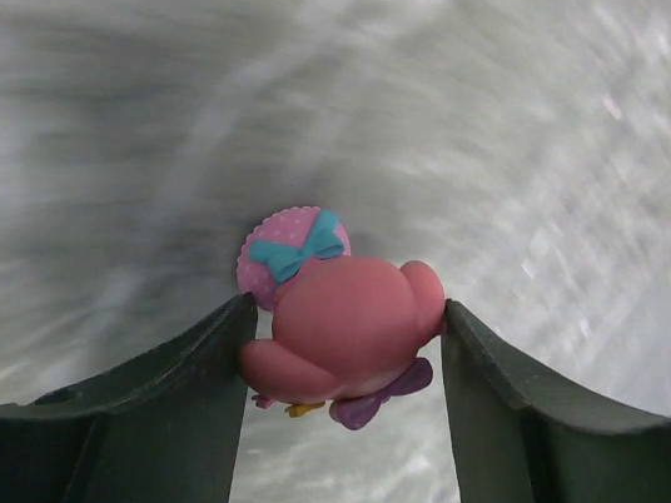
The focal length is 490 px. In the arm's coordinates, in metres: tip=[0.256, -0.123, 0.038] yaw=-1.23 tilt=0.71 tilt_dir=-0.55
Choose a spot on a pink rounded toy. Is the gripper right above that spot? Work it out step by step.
Pink rounded toy: at (346, 340)
Where the gripper would land: (349, 307)
Error right in the image ≈ -0.016 m
Error up in the image ≈ 0.010 m (as if seen from straight overhead; perspective puts the point's pixel below the landing spot)
Image right, in the arm's axes = (cos(yaw), sin(yaw)) = (cos(-1.23), sin(-1.23)) = (0.334, -0.942)
Image up, in the arm's axes = (-sin(yaw), cos(yaw)) = (0.942, 0.334)
Move = error right × image right + error up × image up = -0.016 × (0.334, -0.942) + 0.010 × (0.942, 0.334) = (0.004, 0.018) m
Target = tip + move = (0.256, -0.123) + (0.004, 0.018) = (0.260, -0.105) m
Length of the move = √(0.004² + 0.018²) = 0.018 m
Lined up (within 0.02 m)? 0.018 < 0.02, so yes
